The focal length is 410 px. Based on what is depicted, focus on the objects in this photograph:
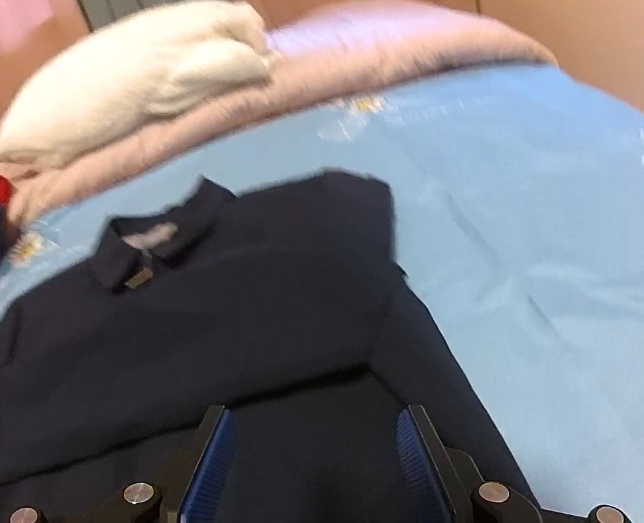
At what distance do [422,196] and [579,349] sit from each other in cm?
20.8

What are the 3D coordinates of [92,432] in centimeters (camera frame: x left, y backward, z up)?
(16.2, -23.4, -11.5)

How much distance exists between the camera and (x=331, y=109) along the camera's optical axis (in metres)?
0.603

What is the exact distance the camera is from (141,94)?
56.7 cm

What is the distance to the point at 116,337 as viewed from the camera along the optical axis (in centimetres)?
26.5

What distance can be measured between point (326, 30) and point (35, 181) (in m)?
0.658

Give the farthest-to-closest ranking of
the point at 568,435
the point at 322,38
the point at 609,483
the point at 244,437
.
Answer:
the point at 322,38, the point at 244,437, the point at 568,435, the point at 609,483

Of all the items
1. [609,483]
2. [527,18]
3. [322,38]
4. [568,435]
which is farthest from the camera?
[527,18]

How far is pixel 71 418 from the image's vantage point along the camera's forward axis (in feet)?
0.780

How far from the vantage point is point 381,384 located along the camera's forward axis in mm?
233

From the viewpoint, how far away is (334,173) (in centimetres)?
39.2

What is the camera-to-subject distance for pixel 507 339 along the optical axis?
23.8 centimetres

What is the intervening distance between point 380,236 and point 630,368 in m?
0.207

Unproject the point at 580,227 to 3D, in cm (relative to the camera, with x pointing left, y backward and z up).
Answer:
(-21.6, -29.3, 3.5)

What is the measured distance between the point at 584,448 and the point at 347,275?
0.181m

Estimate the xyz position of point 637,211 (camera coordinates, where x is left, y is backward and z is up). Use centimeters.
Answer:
(-28.4, -28.8, 5.5)

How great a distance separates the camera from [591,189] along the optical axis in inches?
12.75

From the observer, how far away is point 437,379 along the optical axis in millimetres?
200

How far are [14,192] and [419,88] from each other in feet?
2.479

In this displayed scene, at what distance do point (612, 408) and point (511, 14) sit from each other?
4.525ft

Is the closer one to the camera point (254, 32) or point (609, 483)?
point (609, 483)

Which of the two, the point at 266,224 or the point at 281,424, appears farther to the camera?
the point at 266,224

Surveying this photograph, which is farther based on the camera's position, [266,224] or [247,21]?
[247,21]
